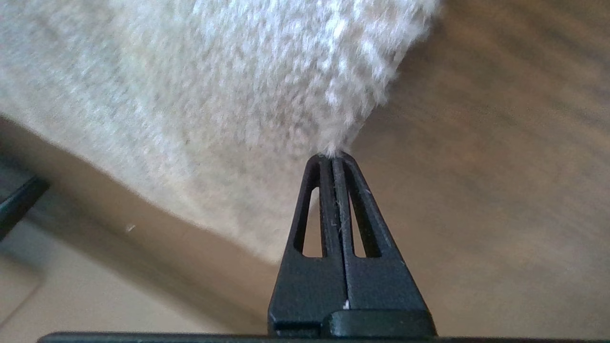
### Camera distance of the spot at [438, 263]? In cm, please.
Close to 20.7 cm.

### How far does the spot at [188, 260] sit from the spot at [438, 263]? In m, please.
Just about 0.501 m.

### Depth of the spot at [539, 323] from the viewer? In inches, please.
Approximately 8.1 in.

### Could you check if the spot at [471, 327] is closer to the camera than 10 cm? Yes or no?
no

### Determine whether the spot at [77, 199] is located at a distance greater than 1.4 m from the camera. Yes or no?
no

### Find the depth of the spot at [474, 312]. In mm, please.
232 mm from the camera.

